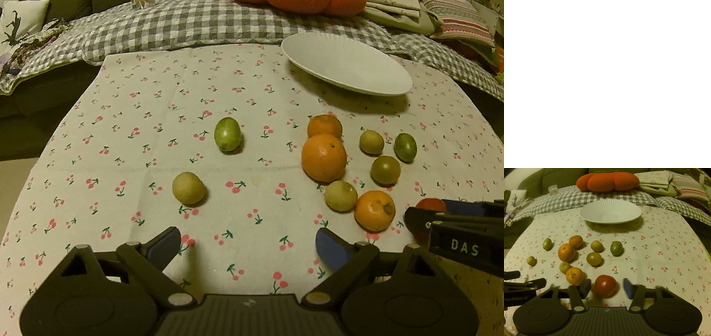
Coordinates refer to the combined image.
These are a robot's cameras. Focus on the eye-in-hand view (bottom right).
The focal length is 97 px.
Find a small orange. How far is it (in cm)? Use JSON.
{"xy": [574, 275], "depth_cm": 16.3}
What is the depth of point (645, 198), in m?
0.396
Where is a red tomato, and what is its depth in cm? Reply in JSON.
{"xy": [605, 285], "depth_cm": 14.7}
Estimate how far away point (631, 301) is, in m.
0.152
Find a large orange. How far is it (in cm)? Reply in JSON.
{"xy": [566, 252], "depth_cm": 19.3}
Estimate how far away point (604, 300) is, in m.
0.156
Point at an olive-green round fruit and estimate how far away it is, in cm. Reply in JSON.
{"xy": [594, 258], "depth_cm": 19.4}
